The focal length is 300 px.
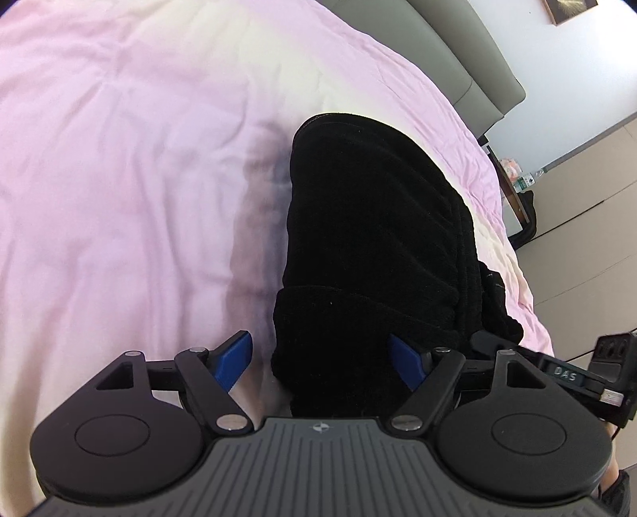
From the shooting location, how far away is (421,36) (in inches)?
32.30

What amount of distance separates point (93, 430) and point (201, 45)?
31.4 cm

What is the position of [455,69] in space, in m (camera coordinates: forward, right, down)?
(0.937, 0.547, -0.801)

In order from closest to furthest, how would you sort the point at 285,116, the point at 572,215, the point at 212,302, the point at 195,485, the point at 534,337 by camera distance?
the point at 195,485 < the point at 212,302 < the point at 285,116 < the point at 534,337 < the point at 572,215

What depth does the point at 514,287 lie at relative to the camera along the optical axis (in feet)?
2.451

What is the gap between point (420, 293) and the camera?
16.2 cm

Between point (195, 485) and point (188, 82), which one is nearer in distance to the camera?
point (195, 485)

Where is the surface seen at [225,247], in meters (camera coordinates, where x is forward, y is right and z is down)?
(0.160, -0.053, -0.010)

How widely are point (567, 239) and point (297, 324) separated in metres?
2.111

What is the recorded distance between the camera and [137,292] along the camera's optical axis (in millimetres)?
115

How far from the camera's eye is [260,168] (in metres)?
0.204

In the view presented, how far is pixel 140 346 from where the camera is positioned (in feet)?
0.353

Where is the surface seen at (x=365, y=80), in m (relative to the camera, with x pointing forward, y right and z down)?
(0.530, 0.091, -0.384)

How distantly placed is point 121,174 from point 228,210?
0.068 meters

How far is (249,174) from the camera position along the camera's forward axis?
19.4cm

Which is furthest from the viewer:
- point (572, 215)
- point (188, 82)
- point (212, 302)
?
point (572, 215)

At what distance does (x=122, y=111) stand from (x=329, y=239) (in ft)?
0.509

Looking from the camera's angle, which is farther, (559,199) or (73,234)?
(559,199)

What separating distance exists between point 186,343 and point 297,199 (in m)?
0.106

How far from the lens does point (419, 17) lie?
776 mm

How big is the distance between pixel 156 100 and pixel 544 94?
1904 mm

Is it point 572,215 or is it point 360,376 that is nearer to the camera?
point 360,376

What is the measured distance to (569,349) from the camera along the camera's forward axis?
1.243 m
